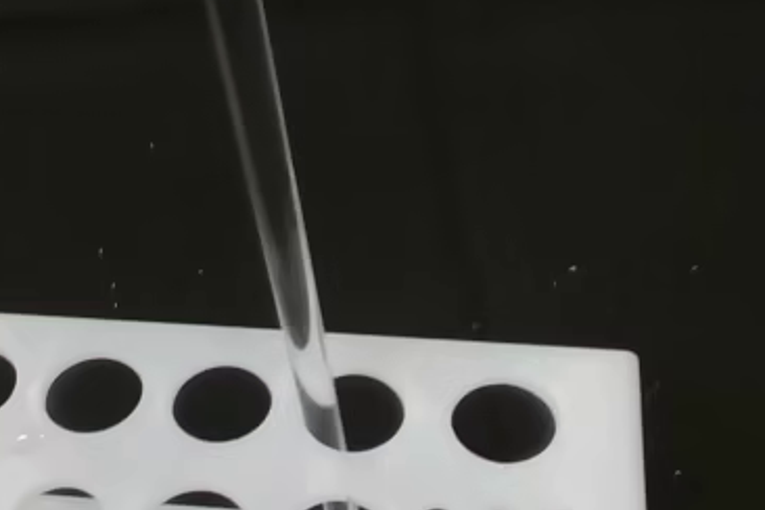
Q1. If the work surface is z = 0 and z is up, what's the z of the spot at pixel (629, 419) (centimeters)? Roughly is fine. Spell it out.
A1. Nine centimetres.

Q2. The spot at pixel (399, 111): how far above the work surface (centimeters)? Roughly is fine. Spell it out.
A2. Zero centimetres.

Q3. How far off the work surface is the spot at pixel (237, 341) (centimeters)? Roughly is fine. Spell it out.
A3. Nine centimetres.

